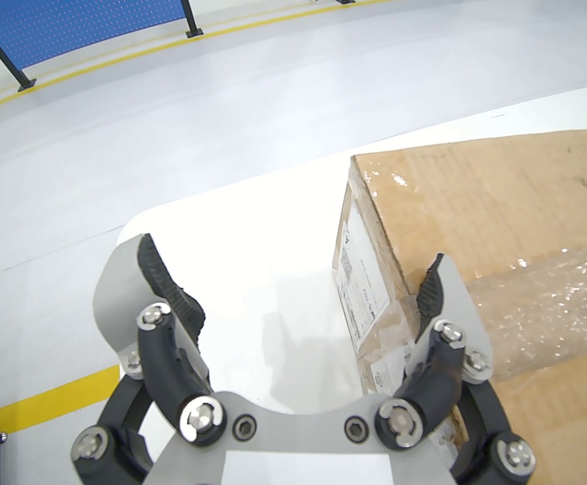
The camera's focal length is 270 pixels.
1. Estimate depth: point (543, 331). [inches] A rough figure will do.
Maybe 4 in.
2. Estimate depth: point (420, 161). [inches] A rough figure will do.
Maybe 6 in.
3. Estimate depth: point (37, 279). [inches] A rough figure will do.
Maybe 42 in.
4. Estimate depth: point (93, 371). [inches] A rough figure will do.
Maybe 34 in.
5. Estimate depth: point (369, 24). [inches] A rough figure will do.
Maybe 81 in.
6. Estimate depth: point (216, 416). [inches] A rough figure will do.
Maybe 2 in.
